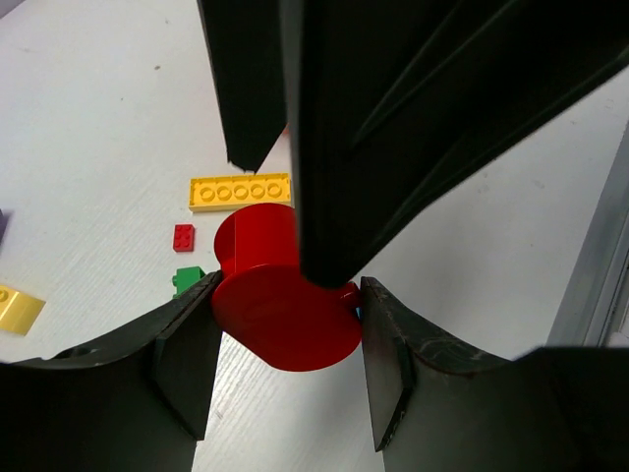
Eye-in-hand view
The range from the camera to the spot at x=130, y=114 is 16.3 inches.
The distance between the lens and the spot at x=486, y=252 is 13.9 inches.
The straight-line distance between the spot at x=348, y=206 and the spot at x=130, y=114 is 16.2 inches.
Between the spot at x=592, y=56 and the spot at x=557, y=177, the one more in the foreground is the spot at x=592, y=56.
Between the spot at x=348, y=206 and the spot at x=583, y=273, the greater distance from the camera belongs to the spot at x=583, y=273.
